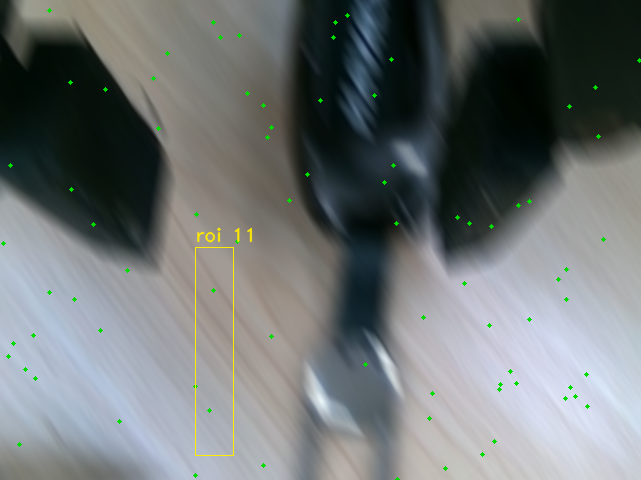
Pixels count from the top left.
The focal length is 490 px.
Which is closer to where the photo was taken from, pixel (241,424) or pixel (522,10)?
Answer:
pixel (241,424)
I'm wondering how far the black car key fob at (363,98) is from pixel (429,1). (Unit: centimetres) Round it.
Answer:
~4 centimeters
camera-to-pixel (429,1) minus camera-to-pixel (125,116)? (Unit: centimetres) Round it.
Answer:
~4 centimeters
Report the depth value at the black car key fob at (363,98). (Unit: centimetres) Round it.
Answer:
~10 centimeters
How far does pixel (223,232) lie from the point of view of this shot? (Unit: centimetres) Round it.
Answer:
~13 centimeters
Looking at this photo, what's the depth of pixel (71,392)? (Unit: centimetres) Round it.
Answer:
~12 centimeters
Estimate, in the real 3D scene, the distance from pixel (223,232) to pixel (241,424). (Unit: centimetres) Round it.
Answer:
~5 centimeters
